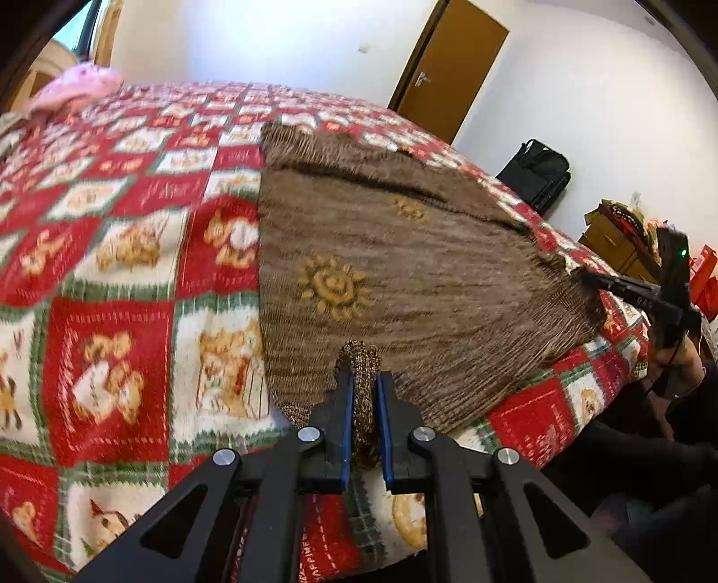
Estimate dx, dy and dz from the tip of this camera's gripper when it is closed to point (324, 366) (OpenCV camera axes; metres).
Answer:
(-0.019, -0.003, 0.015)

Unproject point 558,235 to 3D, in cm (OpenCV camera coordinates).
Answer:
(39.0, -14.3, 43.2)

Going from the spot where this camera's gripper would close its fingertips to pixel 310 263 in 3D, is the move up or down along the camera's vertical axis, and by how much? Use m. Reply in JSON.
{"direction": "up", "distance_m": 0.065}

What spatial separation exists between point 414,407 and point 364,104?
1.208 metres

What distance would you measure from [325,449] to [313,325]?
0.093m

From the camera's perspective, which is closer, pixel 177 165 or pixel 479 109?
pixel 177 165

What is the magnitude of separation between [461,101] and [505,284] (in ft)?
9.023

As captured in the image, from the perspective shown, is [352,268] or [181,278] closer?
[181,278]

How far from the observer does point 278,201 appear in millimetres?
207

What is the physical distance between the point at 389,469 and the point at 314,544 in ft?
0.199

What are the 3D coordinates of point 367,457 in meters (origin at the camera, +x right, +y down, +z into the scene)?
(0.003, 0.061, 0.102)

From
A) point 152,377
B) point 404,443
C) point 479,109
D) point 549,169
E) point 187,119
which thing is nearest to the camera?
point 404,443

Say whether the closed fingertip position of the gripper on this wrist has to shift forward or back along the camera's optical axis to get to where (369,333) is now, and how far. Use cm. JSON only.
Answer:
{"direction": "forward", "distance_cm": 3.8}

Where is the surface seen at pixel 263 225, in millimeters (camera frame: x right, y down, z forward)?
(-71, -60, 186)

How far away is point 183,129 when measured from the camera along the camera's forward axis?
0.308m

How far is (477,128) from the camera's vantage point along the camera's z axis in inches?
81.27

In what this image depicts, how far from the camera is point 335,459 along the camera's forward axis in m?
0.067

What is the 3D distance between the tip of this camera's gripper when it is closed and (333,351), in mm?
29

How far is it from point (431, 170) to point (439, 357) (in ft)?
1.223

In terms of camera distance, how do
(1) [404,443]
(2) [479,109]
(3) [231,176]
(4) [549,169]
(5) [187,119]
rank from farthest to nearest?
(2) [479,109], (4) [549,169], (5) [187,119], (3) [231,176], (1) [404,443]

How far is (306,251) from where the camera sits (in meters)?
0.187

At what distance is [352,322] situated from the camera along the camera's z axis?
0.168 m

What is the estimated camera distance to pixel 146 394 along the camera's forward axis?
9.2cm

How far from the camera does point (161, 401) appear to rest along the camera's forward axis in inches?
3.78

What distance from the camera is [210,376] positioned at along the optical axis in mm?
116

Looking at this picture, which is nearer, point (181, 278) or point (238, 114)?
point (181, 278)

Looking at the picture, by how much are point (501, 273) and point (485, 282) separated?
0.040m
